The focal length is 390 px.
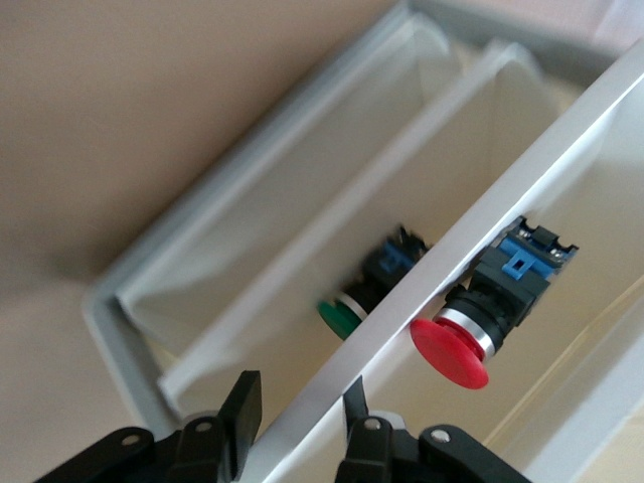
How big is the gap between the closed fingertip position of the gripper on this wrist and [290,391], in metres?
0.12

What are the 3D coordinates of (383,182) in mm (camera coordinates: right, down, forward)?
(30, -32, 201)

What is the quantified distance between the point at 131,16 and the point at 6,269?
0.14m

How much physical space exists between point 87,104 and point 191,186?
0.236ft

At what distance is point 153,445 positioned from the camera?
0.359ft

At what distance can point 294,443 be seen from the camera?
5.13 inches

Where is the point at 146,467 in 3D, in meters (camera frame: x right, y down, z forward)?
(-0.049, 0.060, 0.105)

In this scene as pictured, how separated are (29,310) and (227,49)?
0.18 m

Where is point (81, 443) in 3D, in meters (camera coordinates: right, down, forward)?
(-0.204, 0.165, 0.323)

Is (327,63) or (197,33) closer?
(197,33)

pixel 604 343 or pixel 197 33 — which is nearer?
pixel 604 343

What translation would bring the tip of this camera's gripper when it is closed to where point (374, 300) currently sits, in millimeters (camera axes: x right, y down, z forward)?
(39, -31, 62)

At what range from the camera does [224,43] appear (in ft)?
0.65

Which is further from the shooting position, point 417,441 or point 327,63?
point 327,63

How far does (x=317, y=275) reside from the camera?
0.692 feet

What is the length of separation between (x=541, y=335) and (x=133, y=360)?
29.9 centimetres

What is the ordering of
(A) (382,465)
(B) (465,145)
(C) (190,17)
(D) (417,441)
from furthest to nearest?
1. (B) (465,145)
2. (C) (190,17)
3. (D) (417,441)
4. (A) (382,465)

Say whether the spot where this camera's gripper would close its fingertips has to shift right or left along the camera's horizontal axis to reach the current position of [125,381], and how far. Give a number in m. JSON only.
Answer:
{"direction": "left", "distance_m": 0.088}

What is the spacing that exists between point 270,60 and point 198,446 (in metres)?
0.20

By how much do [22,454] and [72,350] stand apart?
0.11 metres

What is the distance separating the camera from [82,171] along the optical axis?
19.0 cm

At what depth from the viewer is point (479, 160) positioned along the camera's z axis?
254 mm

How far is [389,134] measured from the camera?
0.27m

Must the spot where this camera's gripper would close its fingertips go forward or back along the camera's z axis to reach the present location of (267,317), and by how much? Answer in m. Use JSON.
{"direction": "forward", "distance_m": 0.040}

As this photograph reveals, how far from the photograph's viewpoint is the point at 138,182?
0.21 metres

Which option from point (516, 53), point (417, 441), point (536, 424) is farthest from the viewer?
point (516, 53)

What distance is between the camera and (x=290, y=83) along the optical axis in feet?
0.78
